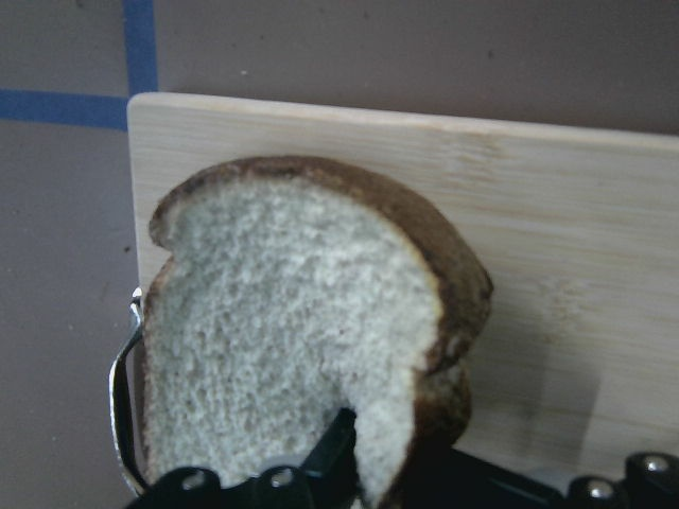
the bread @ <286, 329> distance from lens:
12.6 centimeters
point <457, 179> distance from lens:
12.3 centimeters
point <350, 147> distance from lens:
12.7 centimeters
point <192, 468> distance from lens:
10.6 centimeters
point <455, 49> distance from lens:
12.6 centimeters
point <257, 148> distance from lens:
13.4 centimeters
